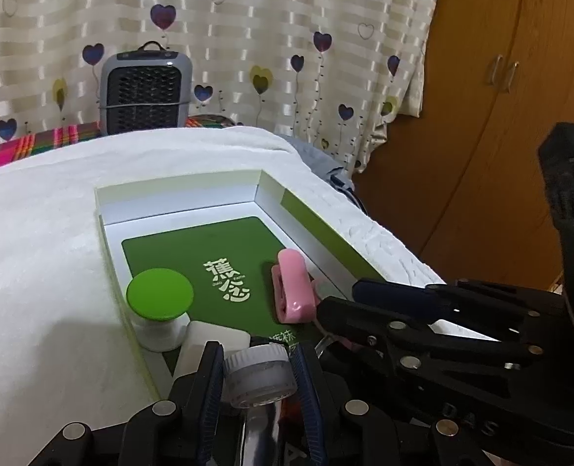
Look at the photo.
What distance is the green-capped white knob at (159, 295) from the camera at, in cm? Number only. 13.4
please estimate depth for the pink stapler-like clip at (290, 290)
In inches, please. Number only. 6.8
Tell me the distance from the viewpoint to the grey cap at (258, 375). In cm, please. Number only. 9.8
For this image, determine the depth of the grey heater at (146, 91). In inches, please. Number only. 12.4
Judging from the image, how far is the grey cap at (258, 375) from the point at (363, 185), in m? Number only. 1.043
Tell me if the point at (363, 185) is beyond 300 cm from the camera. No
